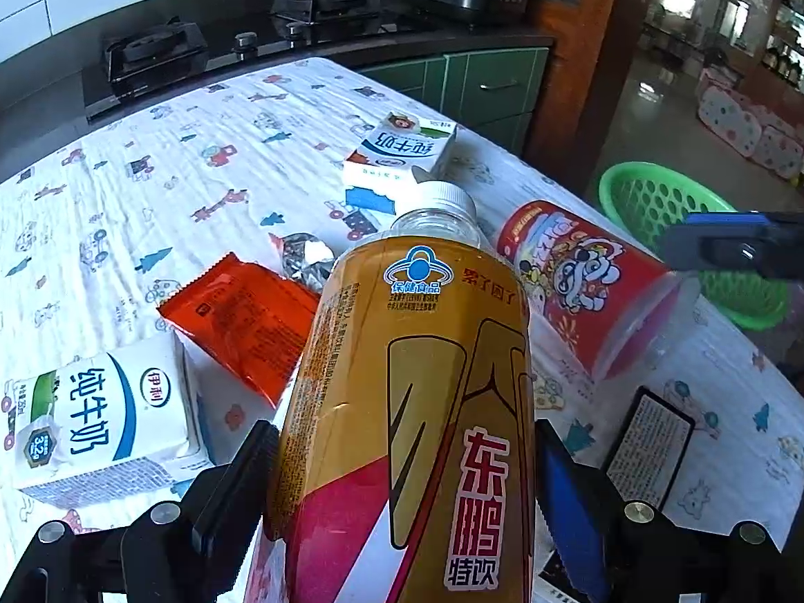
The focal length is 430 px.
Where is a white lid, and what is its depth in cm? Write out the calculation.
Location: (428, 196)
Edge pixels: (399, 197), (474, 204)
Size in pixels = sqrt((474 - 399)**2 + (204 - 197)**2) = 75 px
True size ~ 2.7 cm
Distance = focal length * true size / size in pixels = 430 * 2.7 / 75 = 15.5 cm
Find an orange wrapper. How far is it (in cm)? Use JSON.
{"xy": [251, 317], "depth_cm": 22.5}
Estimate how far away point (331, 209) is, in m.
0.321
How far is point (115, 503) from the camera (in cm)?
16.9
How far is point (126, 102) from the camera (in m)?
0.498
